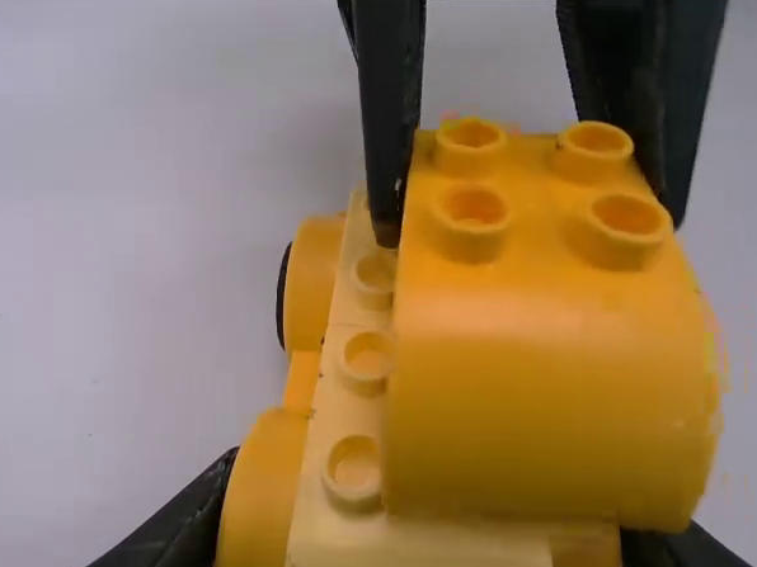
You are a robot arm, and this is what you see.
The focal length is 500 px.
fingertips to the curved yellow block near x=549, y=381 under 2.3 centimetres?
=> no
